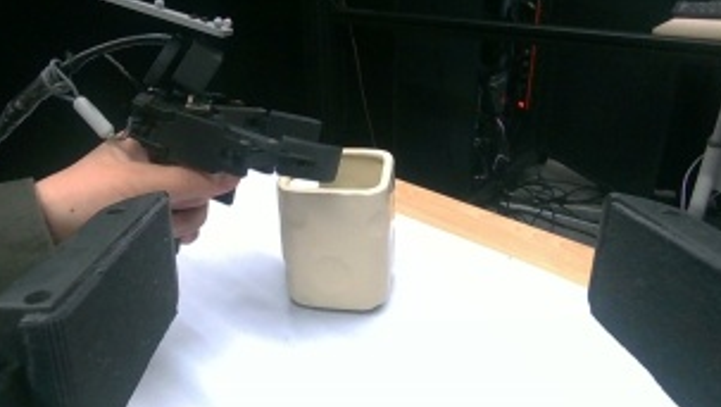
**Can you tell how far the spot at x=572, y=120 is from the camera?**
194.8 centimeters

**What distance separates the spot at x=550, y=377 from the camera?**
35.7 centimeters

**Could you check if the spot at x=448, y=263 is closer to the camera than 20 centimeters? Yes or no?**
no

**At what distance from the camera does the spot at x=146, y=205 appear?**
8.9 centimeters

**What distance is the spot at x=519, y=146 from the camera at?**
218.5 centimeters

**For this image, determine the depth of the spot at x=212, y=270.**
45.9 centimeters

